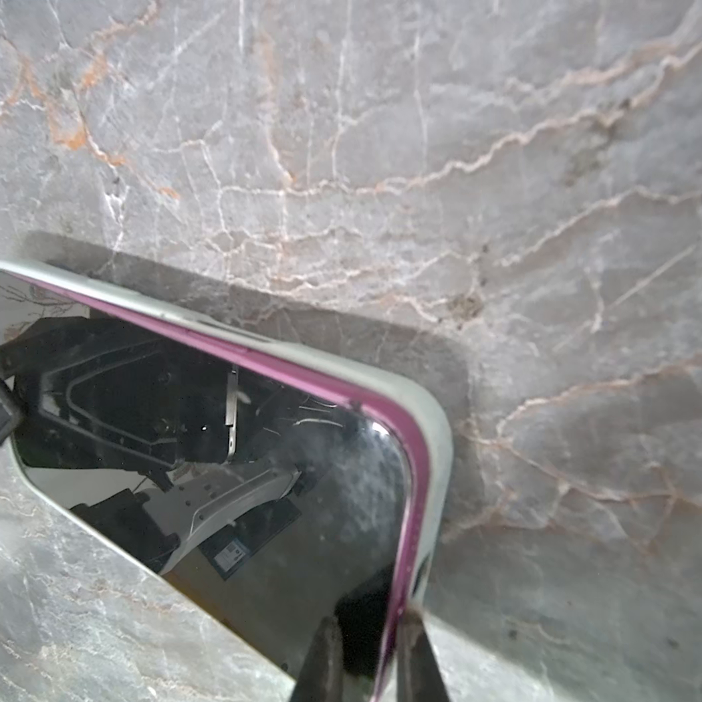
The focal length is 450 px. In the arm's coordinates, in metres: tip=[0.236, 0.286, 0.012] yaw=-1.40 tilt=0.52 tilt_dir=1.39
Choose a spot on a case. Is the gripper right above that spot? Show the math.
Case: pixel (435, 445)
Where the gripper would land: (362, 643)
Error right in the image ~ 0.011 m
Error up in the image ~ 0.041 m
Image right, in the arm's axes = (cos(yaw), sin(yaw)) = (cos(-1.40), sin(-1.40)) = (0.170, -0.985)
Image up, in the arm's axes = (-sin(yaw), cos(yaw)) = (0.985, 0.170)
Move = error right * image right + error up * image up = 0.011 * (0.170, -0.985) + 0.041 * (0.985, 0.170) = (0.042, -0.004) m
New position = tip + move = (0.236, 0.286) + (0.042, -0.004) = (0.278, 0.282) m
Distance to move = sqrt(0.042**2 + (-0.004)**2) = 0.042 m
Lined up (within 0.02 m)? 0.042 >= 0.02, so no
